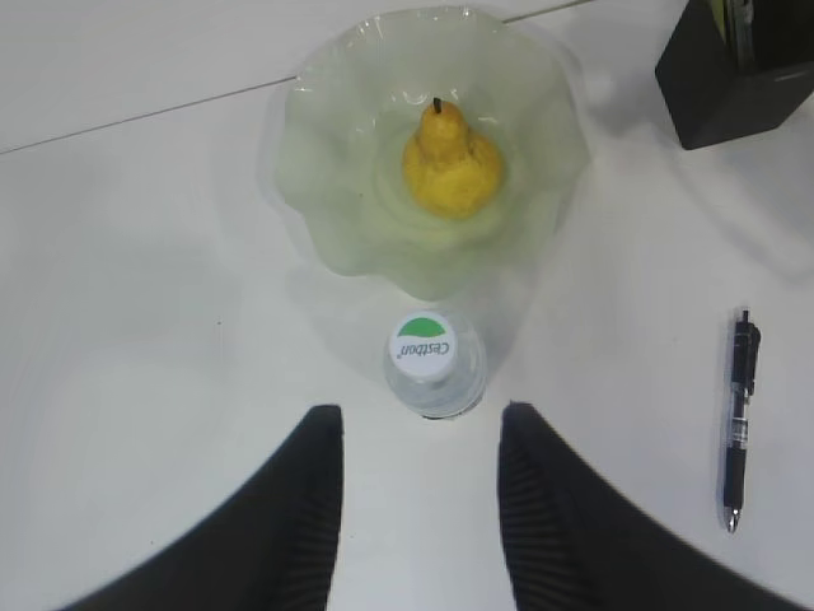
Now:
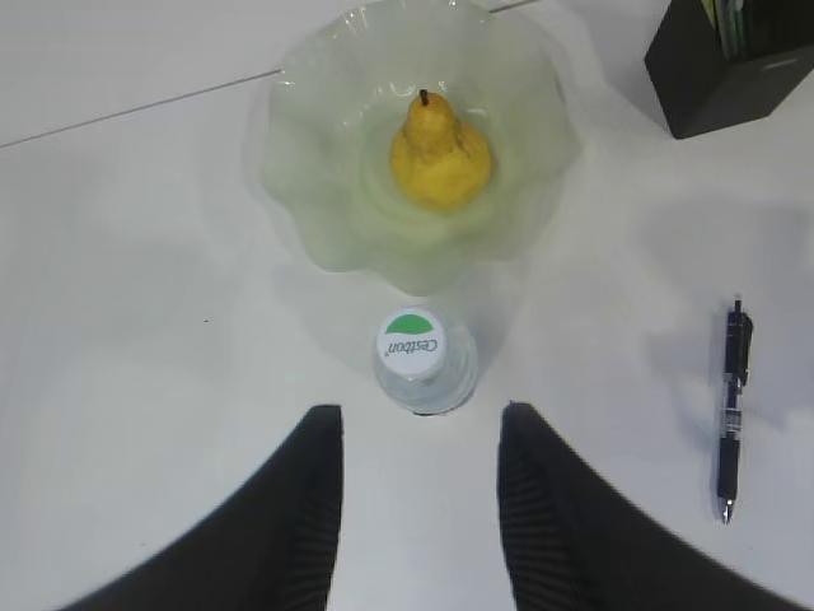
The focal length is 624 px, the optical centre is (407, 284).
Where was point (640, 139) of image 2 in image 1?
[650, 149]
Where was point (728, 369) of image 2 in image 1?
[735, 379]
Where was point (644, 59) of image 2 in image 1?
[654, 70]
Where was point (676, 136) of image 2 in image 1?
[685, 147]
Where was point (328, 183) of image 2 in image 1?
[341, 189]
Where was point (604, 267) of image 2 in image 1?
[613, 276]
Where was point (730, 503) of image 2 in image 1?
[736, 512]
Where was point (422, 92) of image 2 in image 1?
[436, 100]
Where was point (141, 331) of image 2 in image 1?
[154, 332]
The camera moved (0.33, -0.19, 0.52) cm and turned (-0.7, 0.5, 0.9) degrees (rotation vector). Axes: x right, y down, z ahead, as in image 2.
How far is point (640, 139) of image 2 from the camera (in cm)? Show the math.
Match in image 1: (650, 149)
Lens distortion: small
Corrected for the turn = (650, 149) rotated by (0.7, -0.5, -0.9) degrees = (642, 138)
Parallax in x = 642 − 640 = 2 px, too small to triangulate
Depth by eye ≈ 47.5 cm
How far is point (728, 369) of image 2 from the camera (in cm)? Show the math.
Match in image 1: (735, 379)
Lens distortion: small
Corrected for the turn = (735, 379) rotated by (0.7, -0.5, -0.9) degrees = (729, 366)
Parallax in y = 366 − 369 = -3 px, too small to triangulate
Depth by eye ≈ 42.6 cm
